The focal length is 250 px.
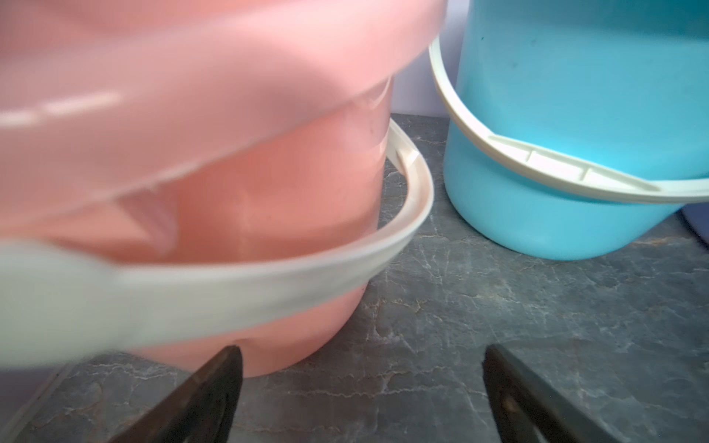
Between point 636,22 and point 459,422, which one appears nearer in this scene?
point 636,22

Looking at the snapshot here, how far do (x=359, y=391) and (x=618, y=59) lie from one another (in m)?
0.209

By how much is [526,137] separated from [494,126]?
0.021 meters

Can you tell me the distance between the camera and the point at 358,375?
169 millimetres

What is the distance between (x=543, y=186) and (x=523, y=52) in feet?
0.241

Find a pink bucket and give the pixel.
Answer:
(230, 173)

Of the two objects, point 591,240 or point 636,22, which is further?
point 591,240

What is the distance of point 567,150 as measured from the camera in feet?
0.444

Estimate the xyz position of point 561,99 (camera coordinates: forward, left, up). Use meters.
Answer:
(0.125, -0.103, 0.056)

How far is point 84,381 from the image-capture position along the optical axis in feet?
0.567

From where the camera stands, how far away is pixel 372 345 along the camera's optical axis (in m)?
0.181

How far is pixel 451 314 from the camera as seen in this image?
193 mm

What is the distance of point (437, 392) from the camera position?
16.2 centimetres

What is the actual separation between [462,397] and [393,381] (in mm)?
44

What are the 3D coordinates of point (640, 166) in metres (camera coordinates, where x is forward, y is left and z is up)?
(0.126, -0.145, 0.025)

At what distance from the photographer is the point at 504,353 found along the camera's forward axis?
79 mm

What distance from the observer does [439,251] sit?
0.748 ft
